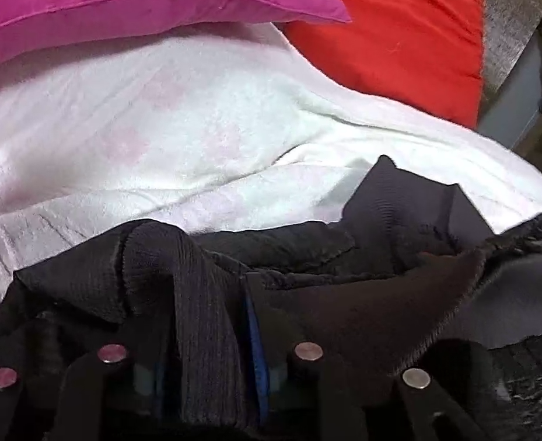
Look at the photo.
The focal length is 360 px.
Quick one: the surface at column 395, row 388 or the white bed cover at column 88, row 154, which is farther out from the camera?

the white bed cover at column 88, row 154

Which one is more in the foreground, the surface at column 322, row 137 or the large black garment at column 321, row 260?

the large black garment at column 321, row 260

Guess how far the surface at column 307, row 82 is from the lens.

34.1 centimetres

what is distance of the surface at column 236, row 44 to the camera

28.0 centimetres

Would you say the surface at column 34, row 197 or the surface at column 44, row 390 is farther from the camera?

the surface at column 34, row 197

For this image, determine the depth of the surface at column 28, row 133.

21.4 centimetres

